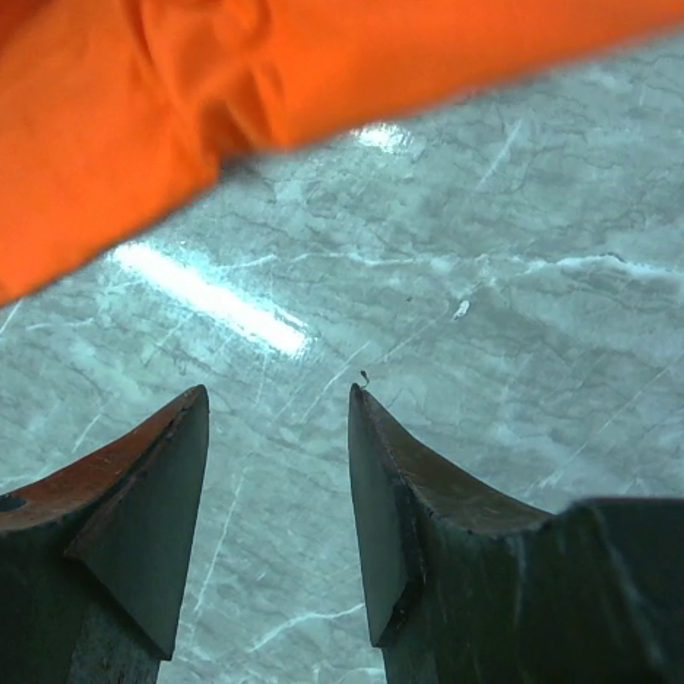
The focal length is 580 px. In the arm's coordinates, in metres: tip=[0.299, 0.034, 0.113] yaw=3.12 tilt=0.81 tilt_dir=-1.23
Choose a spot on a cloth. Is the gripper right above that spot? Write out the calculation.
Cloth: pixel (10, 127)
Where the gripper would land: (371, 345)
Error right in the image: about -0.187 m
Error up in the image: about 0.103 m
Image right, in the arm's axes = (cos(yaw), sin(yaw)) = (cos(3.12), sin(3.12)) = (-1.000, 0.022)
Image up, in the arm's axes = (-sin(yaw), cos(yaw)) = (-0.022, -1.000)
Move = error right * image right + error up * image up = -0.187 * (-1.000, 0.022) + 0.103 * (-0.022, -1.000) = (0.185, -0.107) m
New position = tip + move = (0.299, 0.034) + (0.185, -0.107) = (0.484, -0.073) m
Distance to move = sqrt(0.185^2 + (-0.107)^2) = 0.214 m
Lined up (within 0.02 m)? 0.214 >= 0.02, so no
